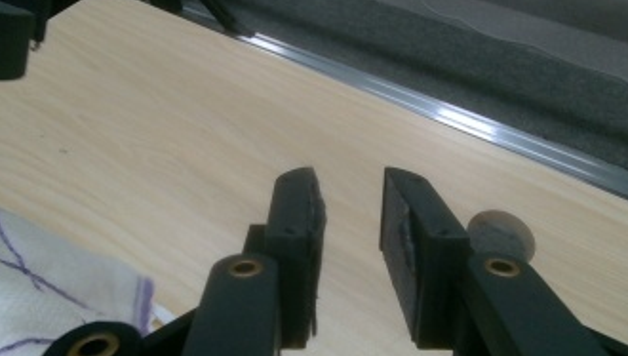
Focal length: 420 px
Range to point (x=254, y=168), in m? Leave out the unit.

0.355

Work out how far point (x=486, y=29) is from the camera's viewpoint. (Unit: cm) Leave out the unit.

139.9

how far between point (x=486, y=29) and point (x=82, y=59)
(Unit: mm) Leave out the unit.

1325

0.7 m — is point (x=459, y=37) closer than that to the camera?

no

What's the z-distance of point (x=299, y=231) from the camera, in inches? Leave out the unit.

2.9

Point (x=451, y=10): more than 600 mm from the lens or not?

yes

